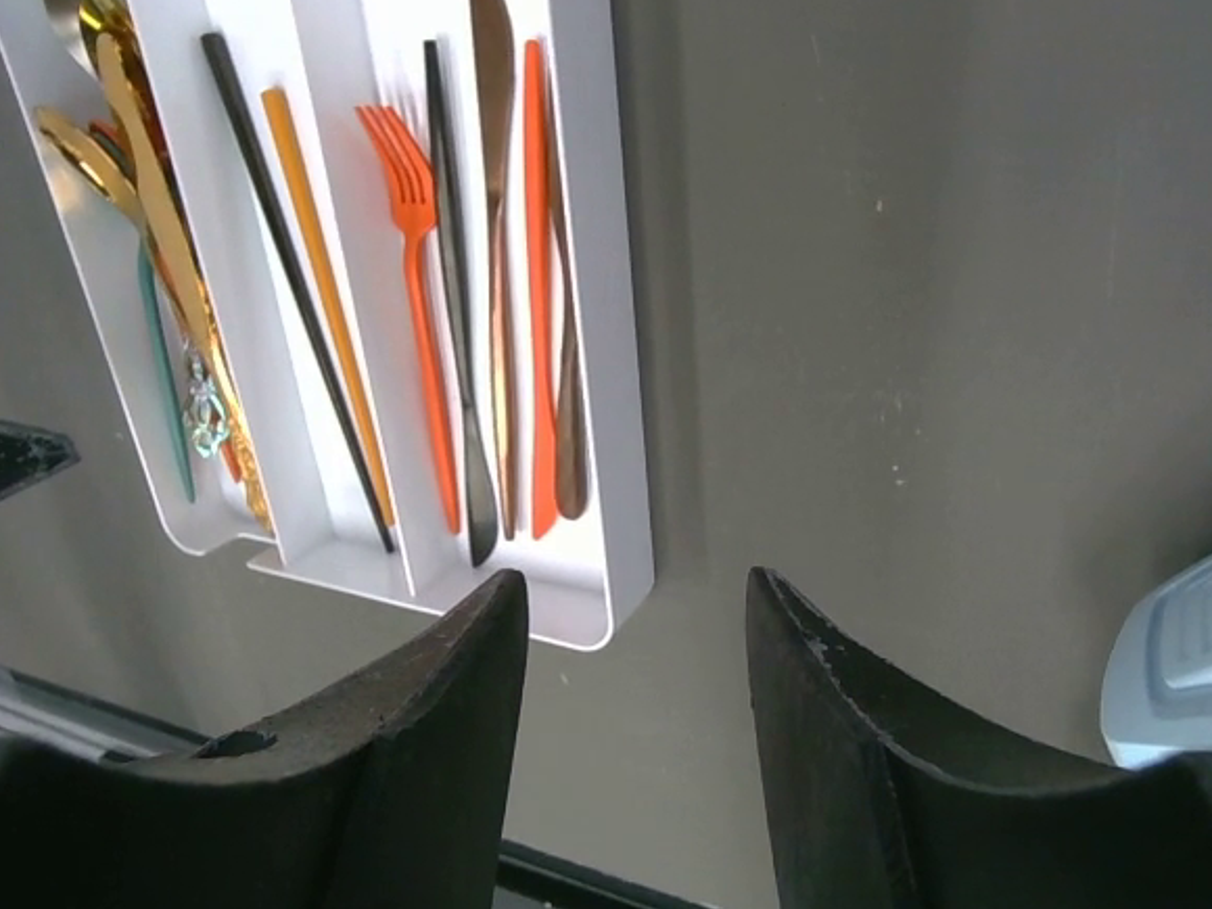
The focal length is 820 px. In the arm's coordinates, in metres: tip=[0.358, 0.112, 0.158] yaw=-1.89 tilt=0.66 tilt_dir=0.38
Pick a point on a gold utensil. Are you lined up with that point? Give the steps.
Gold utensil: at (161, 224)
Where the gripper would land if lowered straight down: (836, 388)
Offset right in the picture ≈ -0.289 m
Offset up in the picture ≈ 0.040 m
Picture right, in the arm's axes = (cos(yaw), sin(yaw)) = (cos(-1.89), sin(-1.89)) = (-0.314, -0.949)
Picture up, in the arm's axes = (-sin(yaw), cos(yaw)) = (0.949, -0.314)
Move = offset right × picture right + offset up × picture up = -0.289 × (-0.314, -0.949) + 0.040 × (0.949, -0.314) = (0.129, 0.262) m
Target = tip + move = (0.358, 0.112) + (0.129, 0.262) = (0.487, 0.374) m
Distance to move = √(0.129² + 0.262²) = 0.292 m
Lined up (within 0.02 m)? 0.292 ≥ 0.02, so no
